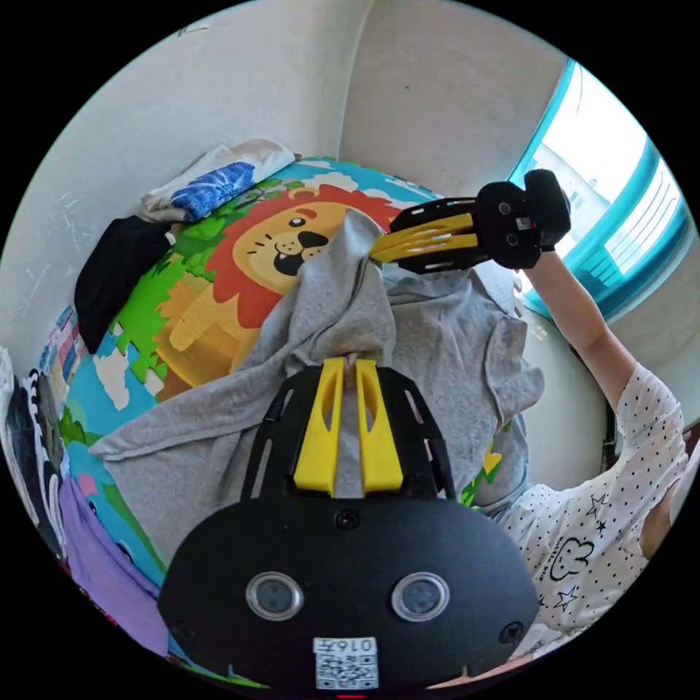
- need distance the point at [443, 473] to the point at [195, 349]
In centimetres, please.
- 31.0 centimetres
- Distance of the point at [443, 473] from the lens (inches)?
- 2.4 inches
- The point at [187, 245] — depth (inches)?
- 12.0 inches
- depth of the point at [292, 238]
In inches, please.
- 13.0 inches
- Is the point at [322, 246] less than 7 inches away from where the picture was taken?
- no
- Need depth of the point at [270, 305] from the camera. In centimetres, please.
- 27.3 centimetres
